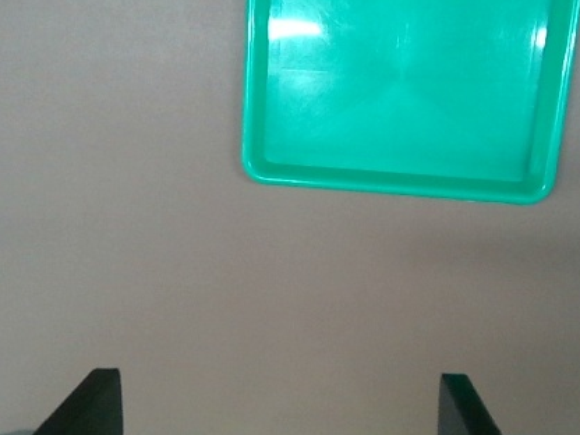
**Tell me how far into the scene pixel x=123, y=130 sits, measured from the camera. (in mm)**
633 mm

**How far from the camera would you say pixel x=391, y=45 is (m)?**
0.57 m

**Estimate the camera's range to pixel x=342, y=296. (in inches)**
25 in

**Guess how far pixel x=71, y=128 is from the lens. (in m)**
0.64 m

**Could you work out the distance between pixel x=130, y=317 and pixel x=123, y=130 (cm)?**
23 cm

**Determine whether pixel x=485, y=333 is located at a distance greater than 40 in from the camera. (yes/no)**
No

